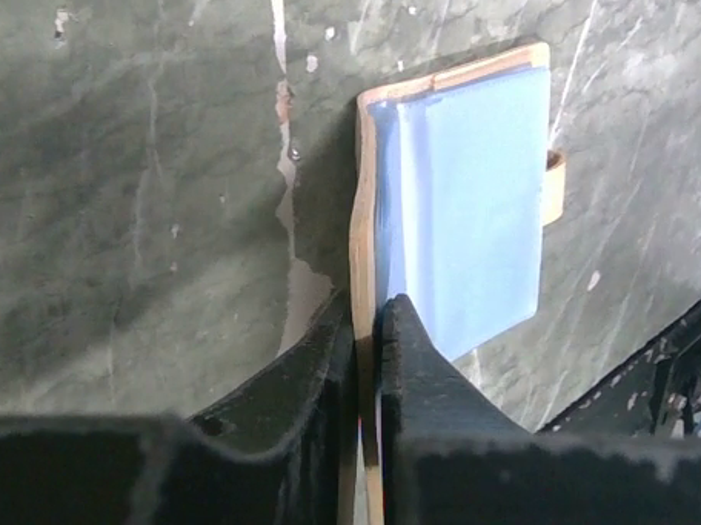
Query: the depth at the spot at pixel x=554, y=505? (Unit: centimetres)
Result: 3.2
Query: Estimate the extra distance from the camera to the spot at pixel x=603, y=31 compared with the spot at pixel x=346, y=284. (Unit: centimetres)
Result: 4.3
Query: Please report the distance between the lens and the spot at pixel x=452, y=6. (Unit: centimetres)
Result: 18.7
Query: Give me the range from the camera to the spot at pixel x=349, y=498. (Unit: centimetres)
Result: 10.4
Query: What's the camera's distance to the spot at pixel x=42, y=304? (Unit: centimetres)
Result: 14.2
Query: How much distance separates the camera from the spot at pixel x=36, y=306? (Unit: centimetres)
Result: 14.1
